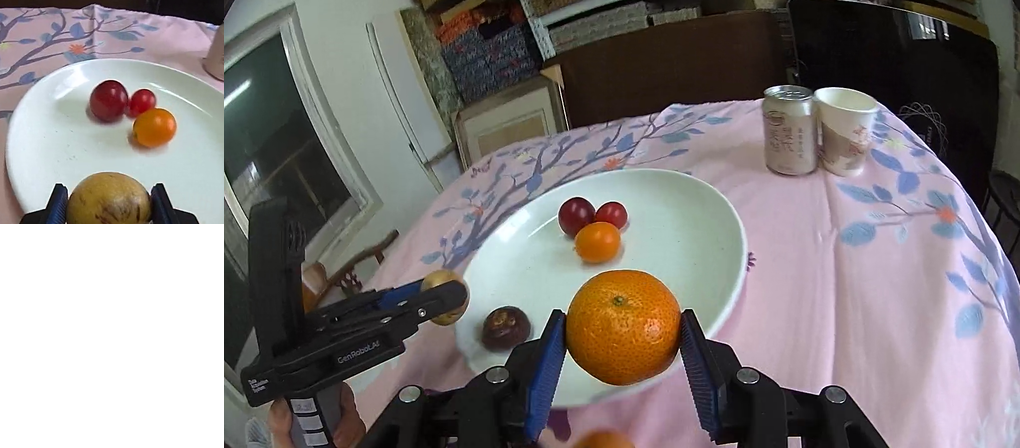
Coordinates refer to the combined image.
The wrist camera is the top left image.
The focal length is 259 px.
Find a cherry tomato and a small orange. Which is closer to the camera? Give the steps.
Cherry tomato: at (142, 102), depth ≈ 25.6 cm
Small orange: at (154, 127), depth ≈ 22.8 cm
Depths: 22.8 < 25.6
Closer to the camera: small orange
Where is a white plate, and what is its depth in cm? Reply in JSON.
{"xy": [196, 170], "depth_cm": 23.5}
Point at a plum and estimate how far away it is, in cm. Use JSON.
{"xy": [109, 100], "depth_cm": 24.1}
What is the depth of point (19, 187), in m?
0.16
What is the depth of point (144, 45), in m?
0.41
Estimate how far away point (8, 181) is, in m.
0.19
